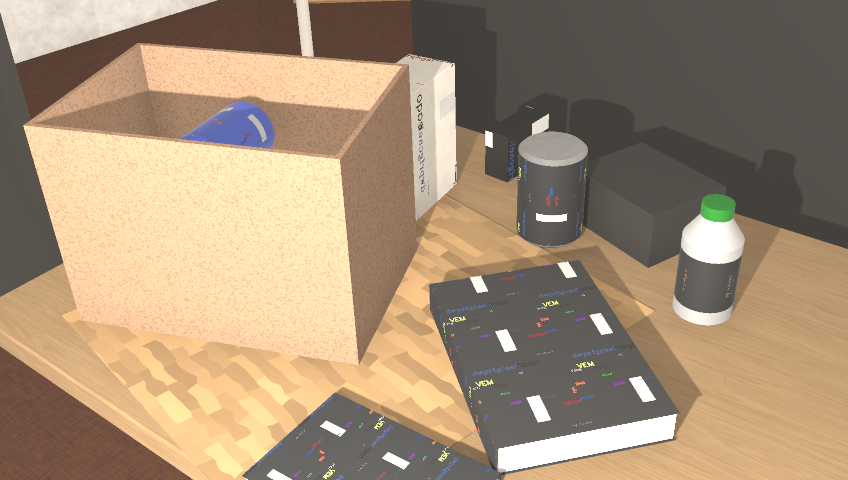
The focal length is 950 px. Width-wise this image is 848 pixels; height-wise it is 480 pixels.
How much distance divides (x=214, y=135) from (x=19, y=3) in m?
3.102

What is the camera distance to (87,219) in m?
0.885

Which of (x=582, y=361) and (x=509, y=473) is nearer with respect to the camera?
(x=509, y=473)

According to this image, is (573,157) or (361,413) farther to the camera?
(573,157)

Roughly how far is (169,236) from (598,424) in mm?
417

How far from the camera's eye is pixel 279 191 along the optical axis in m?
0.805

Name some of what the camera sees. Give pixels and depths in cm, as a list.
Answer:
- book (548,367): 83.2 cm

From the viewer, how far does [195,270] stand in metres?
0.882

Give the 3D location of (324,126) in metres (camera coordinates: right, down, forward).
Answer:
(-0.104, -0.119, 0.990)

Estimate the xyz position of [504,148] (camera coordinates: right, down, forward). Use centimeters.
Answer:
(9.8, -11.1, 115.1)

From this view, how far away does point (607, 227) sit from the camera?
3.435 ft

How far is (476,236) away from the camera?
3.511 feet

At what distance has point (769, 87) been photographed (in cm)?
112.5

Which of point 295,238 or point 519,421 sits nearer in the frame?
point 519,421

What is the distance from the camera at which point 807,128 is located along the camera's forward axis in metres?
1.119

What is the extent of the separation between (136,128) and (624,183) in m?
0.530

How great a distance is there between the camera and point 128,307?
3.066 ft

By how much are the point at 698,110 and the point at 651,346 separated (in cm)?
41.8
